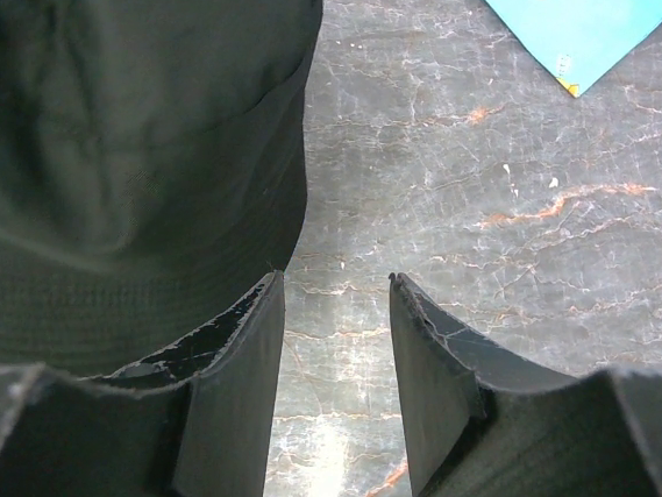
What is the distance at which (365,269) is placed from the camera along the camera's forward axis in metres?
0.404

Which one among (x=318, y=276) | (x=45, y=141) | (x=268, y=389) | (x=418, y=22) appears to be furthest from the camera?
(x=418, y=22)

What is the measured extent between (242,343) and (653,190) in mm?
472

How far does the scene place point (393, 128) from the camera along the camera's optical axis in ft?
1.370

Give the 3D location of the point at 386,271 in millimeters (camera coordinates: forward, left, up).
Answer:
(404, -50, -21)

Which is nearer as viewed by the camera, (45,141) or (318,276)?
(45,141)

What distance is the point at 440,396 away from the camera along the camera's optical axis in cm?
7.3

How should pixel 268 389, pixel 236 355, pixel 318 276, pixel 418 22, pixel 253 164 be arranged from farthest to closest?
pixel 418 22
pixel 318 276
pixel 253 164
pixel 268 389
pixel 236 355

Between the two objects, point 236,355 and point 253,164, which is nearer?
point 236,355

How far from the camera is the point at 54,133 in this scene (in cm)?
15.2

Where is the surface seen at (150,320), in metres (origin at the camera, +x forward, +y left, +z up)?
(0.204, 0.080, -0.032)

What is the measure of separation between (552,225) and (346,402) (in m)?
0.247

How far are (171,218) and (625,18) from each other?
0.472 meters

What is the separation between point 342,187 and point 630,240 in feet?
0.903

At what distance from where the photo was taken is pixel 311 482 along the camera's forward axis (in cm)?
38.4

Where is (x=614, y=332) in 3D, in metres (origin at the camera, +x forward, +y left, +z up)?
(0.408, -0.260, -0.077)

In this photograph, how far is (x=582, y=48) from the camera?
425mm

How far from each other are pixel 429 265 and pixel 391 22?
0.235 meters

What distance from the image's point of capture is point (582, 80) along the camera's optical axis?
16.70 inches

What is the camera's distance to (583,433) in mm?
37

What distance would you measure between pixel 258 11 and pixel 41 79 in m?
0.077

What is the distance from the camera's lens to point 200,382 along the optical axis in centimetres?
6.8

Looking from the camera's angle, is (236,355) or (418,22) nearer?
(236,355)
